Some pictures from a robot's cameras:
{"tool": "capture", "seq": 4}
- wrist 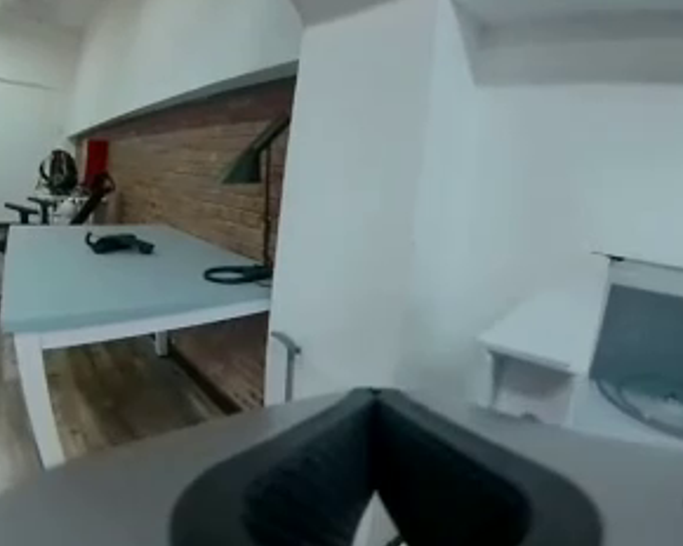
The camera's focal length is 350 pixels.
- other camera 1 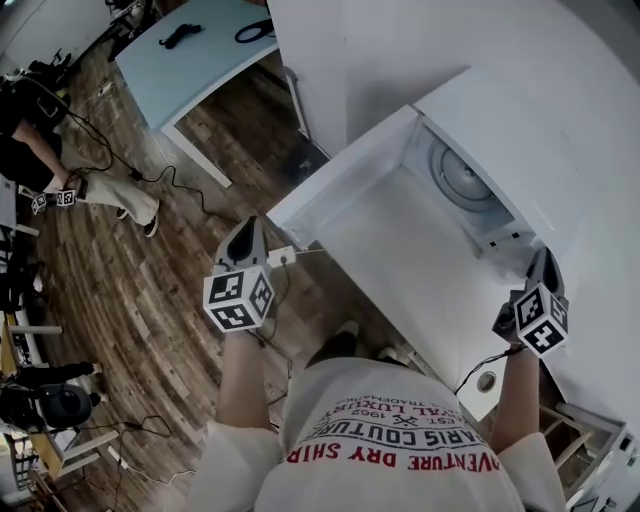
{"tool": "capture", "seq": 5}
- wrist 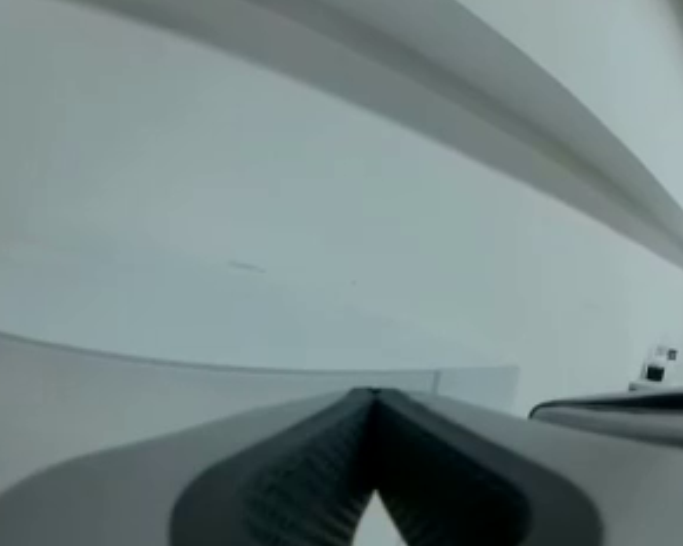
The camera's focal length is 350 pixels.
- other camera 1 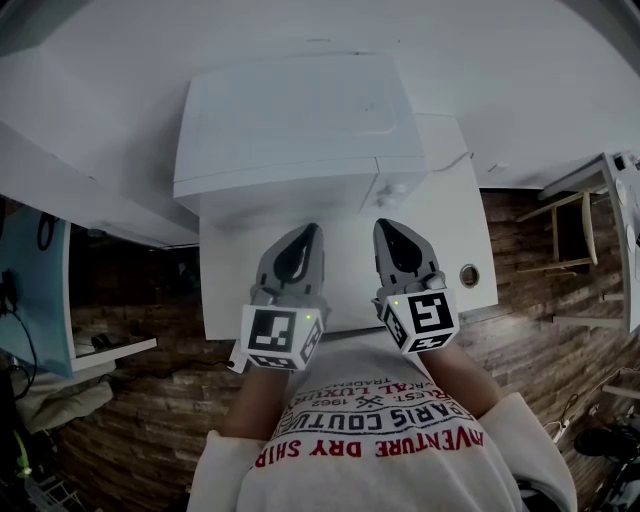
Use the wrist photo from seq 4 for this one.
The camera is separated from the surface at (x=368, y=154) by 68.5 cm.
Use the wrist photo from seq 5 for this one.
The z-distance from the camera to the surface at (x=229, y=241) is 47.4 cm.
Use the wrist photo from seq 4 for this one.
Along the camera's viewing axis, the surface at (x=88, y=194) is 244.6 cm out.
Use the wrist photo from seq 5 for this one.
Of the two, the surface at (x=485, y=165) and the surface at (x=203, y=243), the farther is the surface at (x=485, y=165).
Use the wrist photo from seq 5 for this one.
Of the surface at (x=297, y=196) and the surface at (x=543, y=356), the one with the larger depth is the surface at (x=543, y=356).
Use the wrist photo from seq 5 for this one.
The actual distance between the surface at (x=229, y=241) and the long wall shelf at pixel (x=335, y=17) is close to 40.8 cm.
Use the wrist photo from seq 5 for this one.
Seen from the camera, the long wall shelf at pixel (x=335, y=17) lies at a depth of 50.2 cm.
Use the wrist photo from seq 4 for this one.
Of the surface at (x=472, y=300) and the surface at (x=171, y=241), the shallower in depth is the surface at (x=472, y=300).
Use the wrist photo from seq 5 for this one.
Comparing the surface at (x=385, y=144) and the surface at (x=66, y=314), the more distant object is the surface at (x=385, y=144).
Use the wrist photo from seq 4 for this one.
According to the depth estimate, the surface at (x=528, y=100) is 61.9 cm from the camera.
